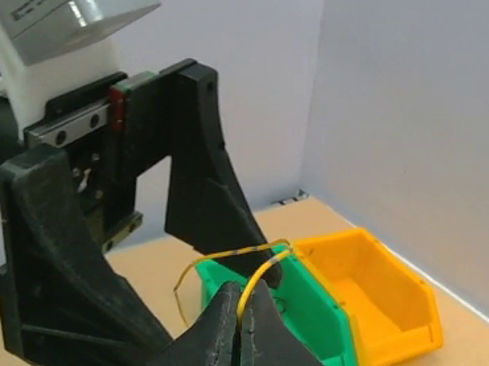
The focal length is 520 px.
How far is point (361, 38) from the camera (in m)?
0.753
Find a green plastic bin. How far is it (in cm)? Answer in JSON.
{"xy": [317, 321], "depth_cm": 58.5}
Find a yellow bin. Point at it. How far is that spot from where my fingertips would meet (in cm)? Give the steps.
Where the fingertips would meet: pixel (244, 293), depth ≈ 14.9 cm
Yellow bin: pixel (387, 301), depth ≈ 65.8 cm
Forward = object depth - fingertip depth = 65.8 - 14.9 = 50.9 cm
Right of the fingertips ≈ 16.3 cm
Down from the fingertips ≈ 7.7 cm
Total distance = √(forward² + right² + down²) = √(50.9² + 16.3² + 7.7²) = 54.0 cm
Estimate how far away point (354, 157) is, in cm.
82.7
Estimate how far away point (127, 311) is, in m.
0.201
